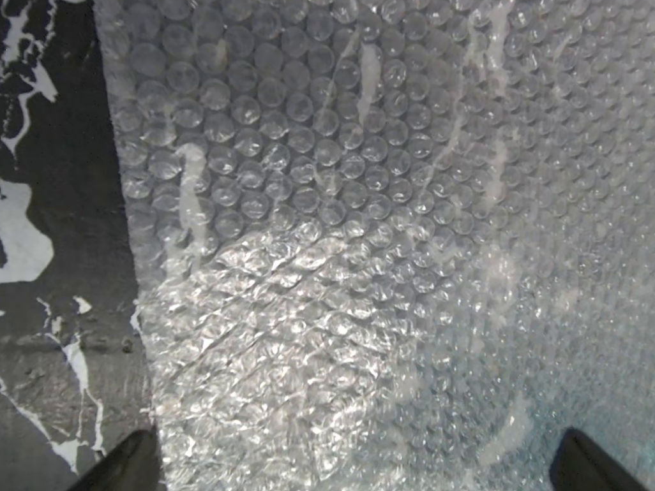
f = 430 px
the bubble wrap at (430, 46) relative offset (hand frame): 3 centimetres to the right, 7 centimetres up, 11 centimetres forward.
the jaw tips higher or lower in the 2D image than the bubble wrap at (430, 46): Lower.
